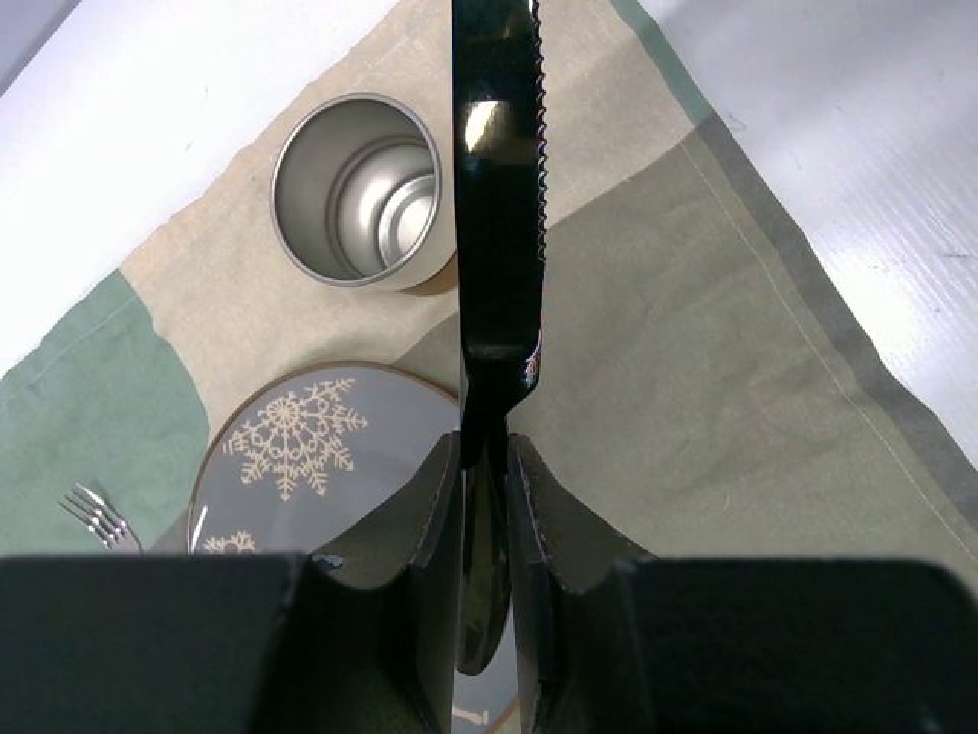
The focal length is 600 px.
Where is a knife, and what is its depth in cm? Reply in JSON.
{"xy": [497, 75], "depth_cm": 11.8}
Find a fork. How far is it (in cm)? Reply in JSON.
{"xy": [80, 503], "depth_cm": 39.4}
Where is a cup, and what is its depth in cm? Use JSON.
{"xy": [358, 184], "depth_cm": 29.2}
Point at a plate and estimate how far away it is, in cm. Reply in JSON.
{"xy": [330, 436], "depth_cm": 32.8}
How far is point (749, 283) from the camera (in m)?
0.269
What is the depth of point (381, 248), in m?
0.321
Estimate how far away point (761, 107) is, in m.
0.272
